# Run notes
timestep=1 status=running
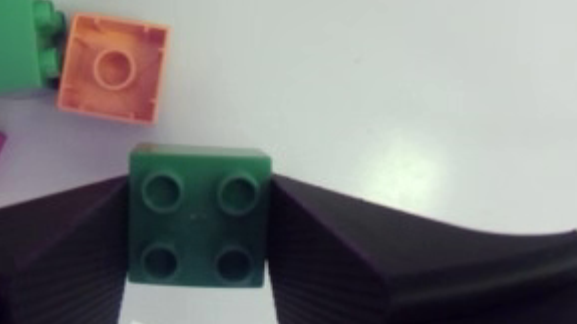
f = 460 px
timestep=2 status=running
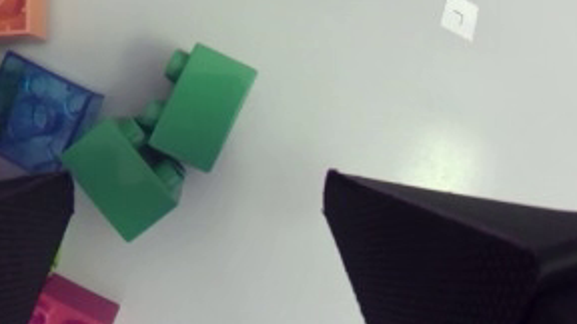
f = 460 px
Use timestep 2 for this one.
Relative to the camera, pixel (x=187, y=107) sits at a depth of 120 mm.
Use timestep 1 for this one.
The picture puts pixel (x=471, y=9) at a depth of 183 mm.
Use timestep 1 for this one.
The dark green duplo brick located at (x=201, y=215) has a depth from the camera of 99 mm.
